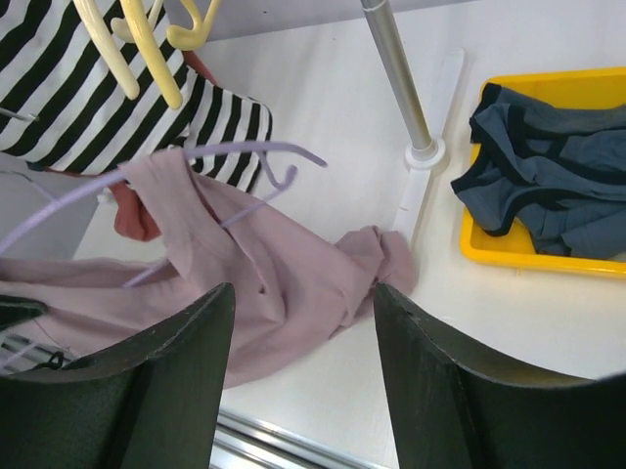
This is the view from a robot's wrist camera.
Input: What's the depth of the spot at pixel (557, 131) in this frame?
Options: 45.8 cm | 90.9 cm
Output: 45.8 cm
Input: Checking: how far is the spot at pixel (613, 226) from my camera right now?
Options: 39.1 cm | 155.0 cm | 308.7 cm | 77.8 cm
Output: 39.1 cm
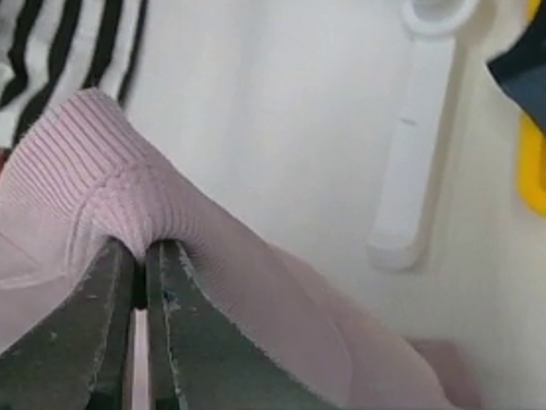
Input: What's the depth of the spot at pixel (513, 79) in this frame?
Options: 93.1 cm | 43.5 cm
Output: 43.5 cm
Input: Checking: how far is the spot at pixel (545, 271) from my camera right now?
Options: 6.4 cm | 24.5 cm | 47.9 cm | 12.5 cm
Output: 47.9 cm
